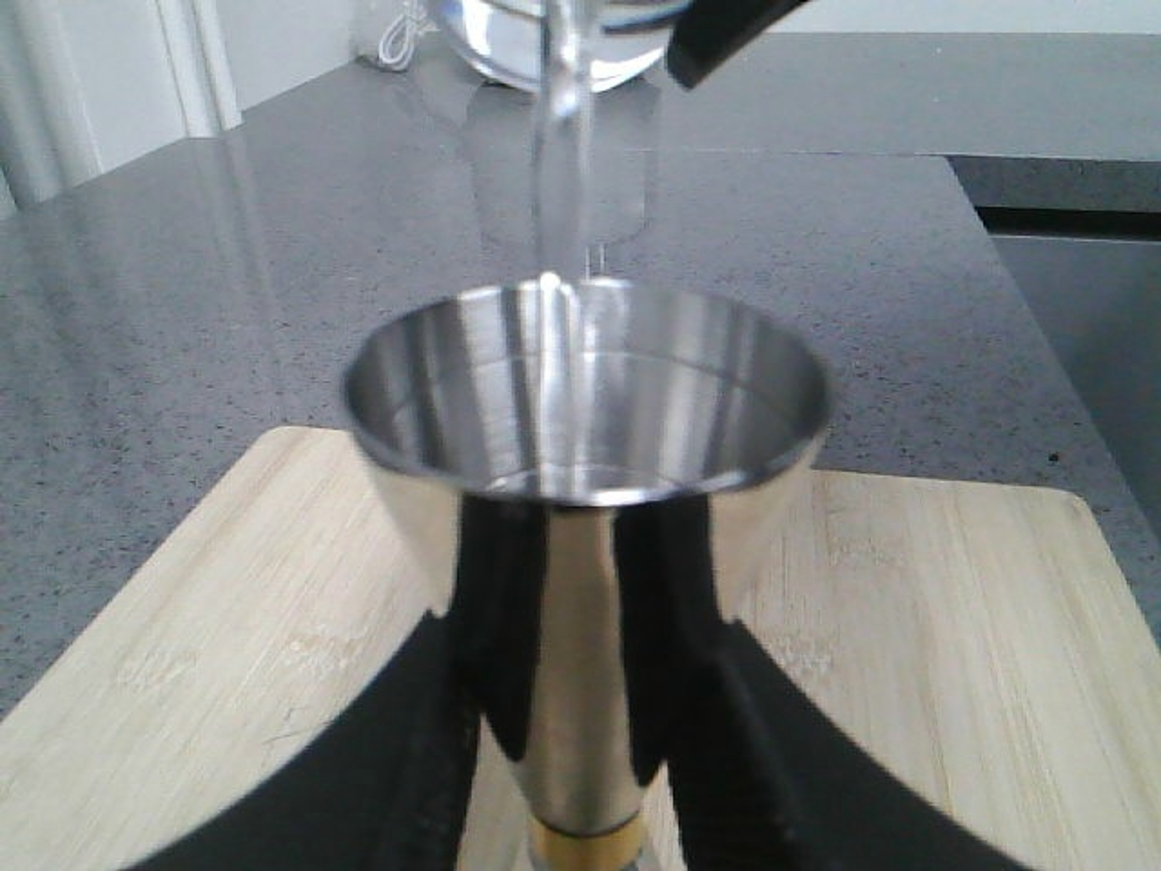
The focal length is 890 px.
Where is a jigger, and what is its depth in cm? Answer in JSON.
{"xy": [590, 449], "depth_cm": 11.0}
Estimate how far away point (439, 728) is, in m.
0.082
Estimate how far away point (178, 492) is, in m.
0.326
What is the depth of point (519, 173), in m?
0.665
